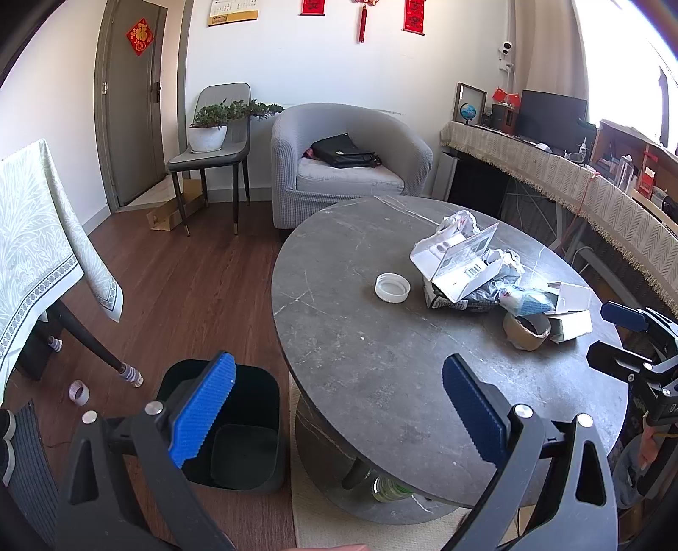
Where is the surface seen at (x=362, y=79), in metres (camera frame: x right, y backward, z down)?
(0.155, -1.230, -1.218)

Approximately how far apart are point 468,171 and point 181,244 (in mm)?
1716

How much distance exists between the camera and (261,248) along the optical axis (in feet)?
3.978

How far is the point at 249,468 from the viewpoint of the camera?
46.7cm

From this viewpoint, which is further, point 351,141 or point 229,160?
point 351,141

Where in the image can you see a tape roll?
(79, 392)

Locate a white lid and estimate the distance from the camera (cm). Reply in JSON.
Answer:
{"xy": [393, 287], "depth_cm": 23.7}

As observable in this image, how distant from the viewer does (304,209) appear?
3.592 ft

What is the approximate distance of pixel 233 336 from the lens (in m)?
0.799

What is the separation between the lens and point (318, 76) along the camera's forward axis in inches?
47.25

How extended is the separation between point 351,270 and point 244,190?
5.232 feet

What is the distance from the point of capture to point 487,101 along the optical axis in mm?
1273

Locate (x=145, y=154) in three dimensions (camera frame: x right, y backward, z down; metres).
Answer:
(-1.809, -1.741, -1.196)

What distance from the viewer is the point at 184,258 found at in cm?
110.8

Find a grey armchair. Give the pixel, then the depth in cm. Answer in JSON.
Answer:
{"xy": [346, 182], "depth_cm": 103.7}

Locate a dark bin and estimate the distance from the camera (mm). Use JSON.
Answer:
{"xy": [237, 428], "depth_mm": 544}

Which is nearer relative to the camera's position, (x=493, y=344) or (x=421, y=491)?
(x=421, y=491)

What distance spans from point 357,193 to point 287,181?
29.5 cm

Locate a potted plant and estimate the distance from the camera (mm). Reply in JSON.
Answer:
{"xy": [212, 132], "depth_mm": 1041}

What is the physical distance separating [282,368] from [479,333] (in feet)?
2.089

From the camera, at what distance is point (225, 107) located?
999 millimetres

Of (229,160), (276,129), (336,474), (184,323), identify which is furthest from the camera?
(229,160)

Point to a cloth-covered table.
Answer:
(38, 237)
